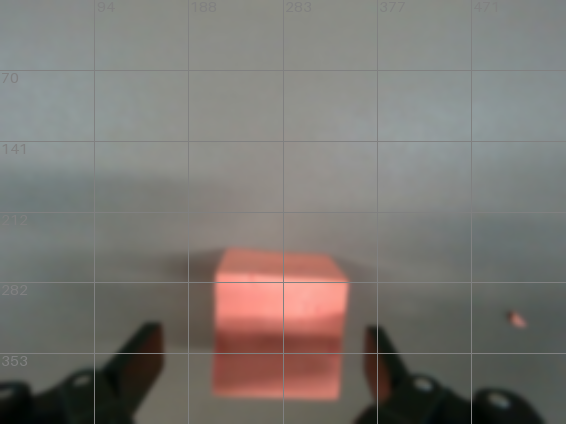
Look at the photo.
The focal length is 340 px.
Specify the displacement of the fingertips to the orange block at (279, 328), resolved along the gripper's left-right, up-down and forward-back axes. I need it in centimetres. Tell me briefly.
I'd say 0.7 centimetres right, 1.5 centimetres up and 1.5 centimetres back.
